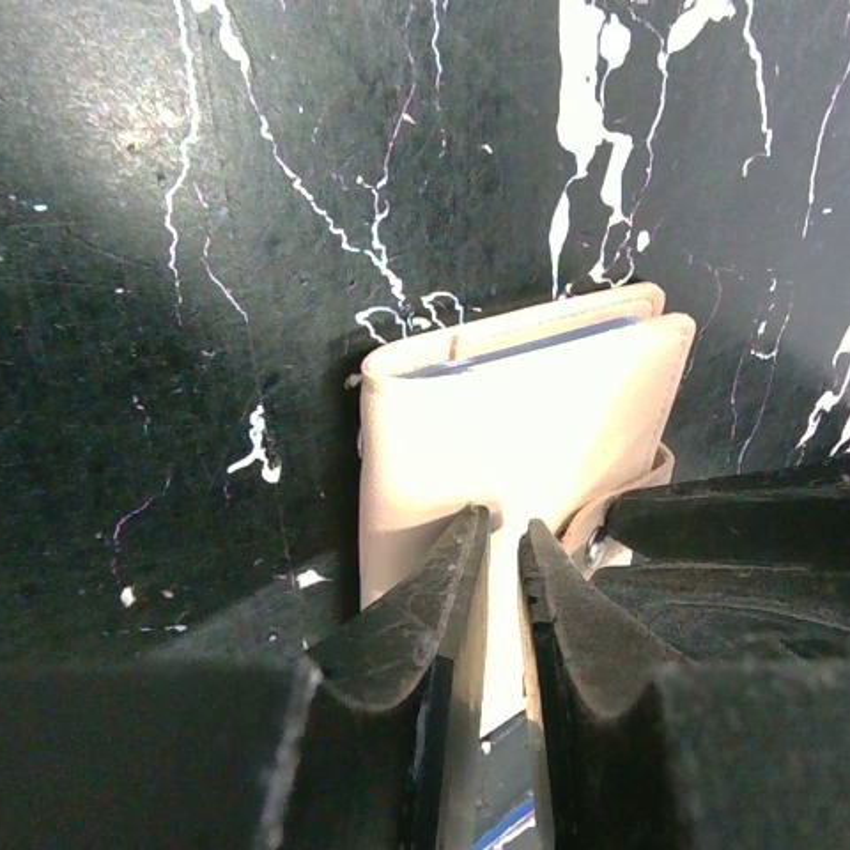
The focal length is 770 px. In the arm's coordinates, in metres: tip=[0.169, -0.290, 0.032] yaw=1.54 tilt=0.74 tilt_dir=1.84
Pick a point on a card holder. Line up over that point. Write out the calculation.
Card holder: pixel (517, 417)
Going straight down, the gripper lands at: (478, 507)
Offset right in the image ≈ 0.010 m
Offset up in the image ≈ 0.018 m
Image right, in the arm's axes = (cos(yaw), sin(yaw)) = (cos(1.54), sin(1.54)) = (0.031, 1.000)
Image up, in the arm's axes = (-sin(yaw), cos(yaw)) = (-1.000, 0.031)
Move = offset right × image right + offset up × image up = 0.010 × (0.031, 1.000) + 0.018 × (-1.000, 0.031) = (-0.018, 0.011) m
Goal = tip + move = (0.169, -0.290) + (-0.018, 0.011) = (0.151, -0.279) m
Distance to move = √((-0.018)² + 0.011²) = 0.021 m
Lined up before moving (within 0.02 m)? 0.021 ≥ 0.02, so no
